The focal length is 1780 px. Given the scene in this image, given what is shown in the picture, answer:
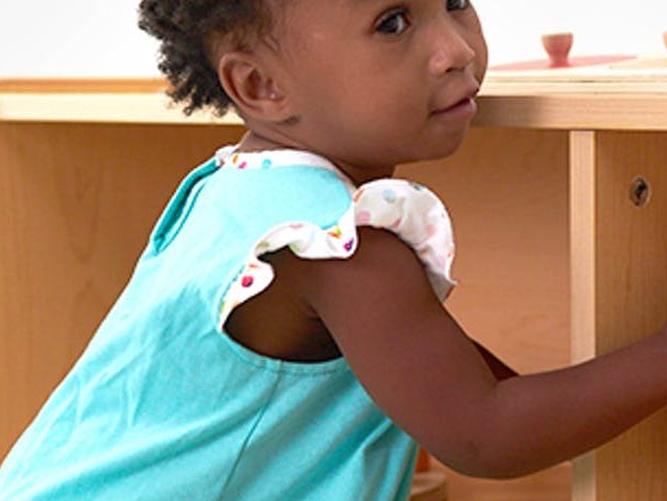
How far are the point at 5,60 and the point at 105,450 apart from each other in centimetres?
110

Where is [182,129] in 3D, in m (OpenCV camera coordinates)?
(-0.14, -0.11, 1.65)

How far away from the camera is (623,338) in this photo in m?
1.08

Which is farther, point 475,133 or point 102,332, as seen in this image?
point 475,133

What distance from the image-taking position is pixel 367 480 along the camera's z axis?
1.11m

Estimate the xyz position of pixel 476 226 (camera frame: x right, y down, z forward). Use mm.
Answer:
(130, -22, 1622)

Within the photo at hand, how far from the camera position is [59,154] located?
1.55m

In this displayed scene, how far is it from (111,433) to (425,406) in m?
0.21

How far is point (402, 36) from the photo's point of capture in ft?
3.52

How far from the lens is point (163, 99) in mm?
1331

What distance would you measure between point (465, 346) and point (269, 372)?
0.41 ft

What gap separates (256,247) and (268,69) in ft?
0.45

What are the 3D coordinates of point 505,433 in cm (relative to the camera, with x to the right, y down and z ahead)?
(10, 11, 103)

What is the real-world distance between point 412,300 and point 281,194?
106 millimetres

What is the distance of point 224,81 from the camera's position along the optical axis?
3.67 feet

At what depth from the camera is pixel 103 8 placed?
78.0 inches

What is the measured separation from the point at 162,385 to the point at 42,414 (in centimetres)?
13

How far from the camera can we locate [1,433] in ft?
4.92

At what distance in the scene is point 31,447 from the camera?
1171 millimetres

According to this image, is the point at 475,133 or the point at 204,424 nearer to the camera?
the point at 204,424

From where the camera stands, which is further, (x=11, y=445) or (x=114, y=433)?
(x=11, y=445)
